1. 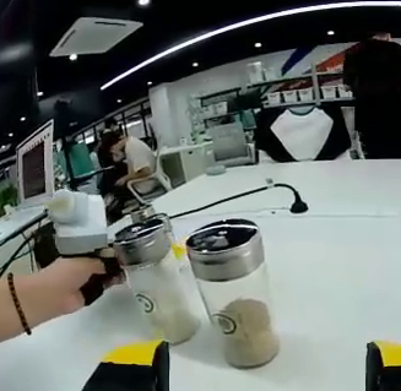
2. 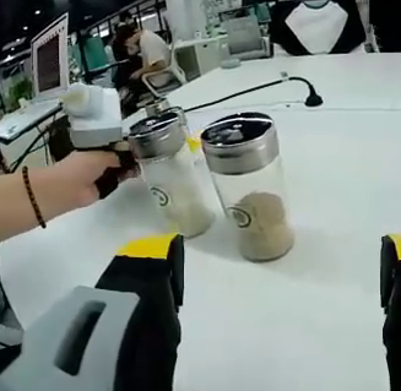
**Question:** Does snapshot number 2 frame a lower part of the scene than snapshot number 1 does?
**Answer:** Yes.

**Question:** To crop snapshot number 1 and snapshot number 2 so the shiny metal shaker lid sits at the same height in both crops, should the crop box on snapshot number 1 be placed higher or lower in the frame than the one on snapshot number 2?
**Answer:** Lower.

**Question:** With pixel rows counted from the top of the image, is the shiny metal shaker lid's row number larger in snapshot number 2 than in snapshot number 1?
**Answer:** No.

